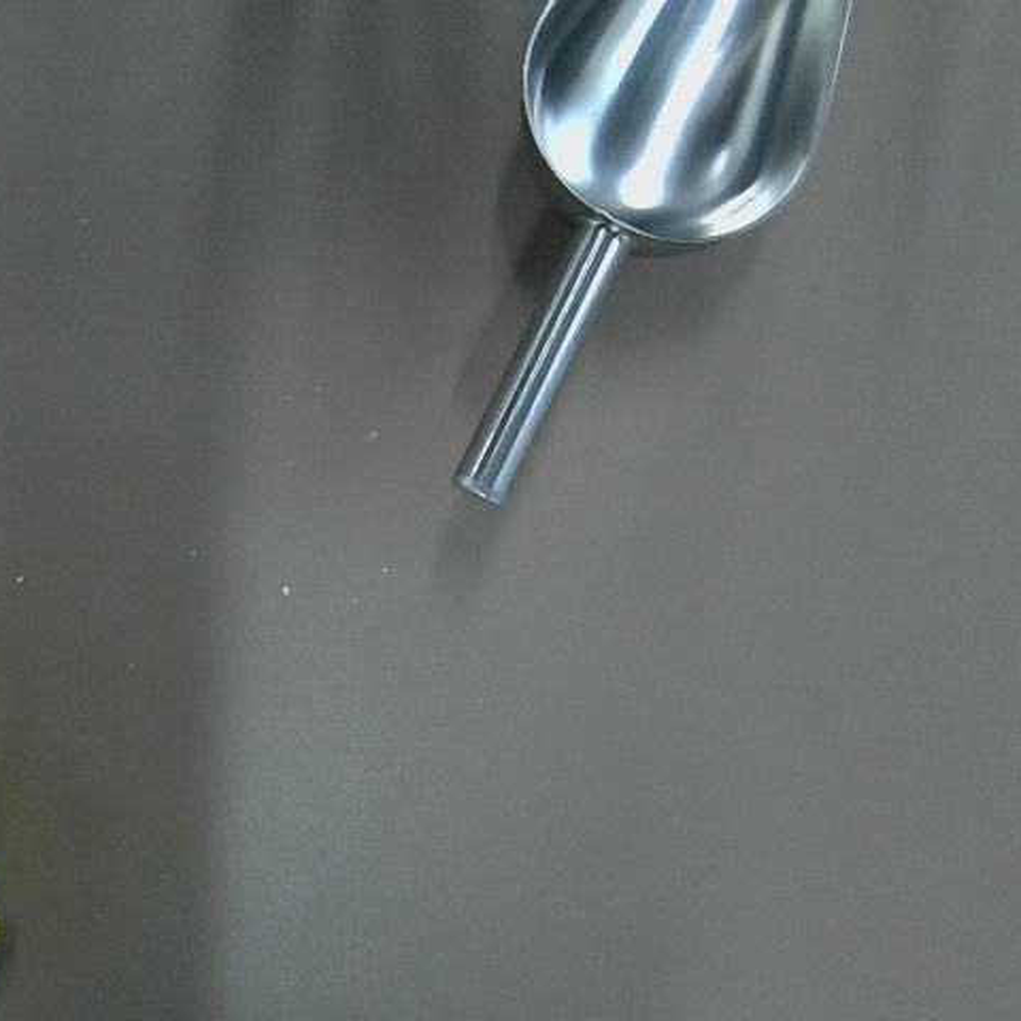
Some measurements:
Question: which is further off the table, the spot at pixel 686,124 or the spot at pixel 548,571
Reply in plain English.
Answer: It's the spot at pixel 686,124.

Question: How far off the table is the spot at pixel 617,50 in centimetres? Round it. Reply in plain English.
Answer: It's 3 cm up.

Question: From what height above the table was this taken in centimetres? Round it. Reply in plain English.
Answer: It's 36 cm up.

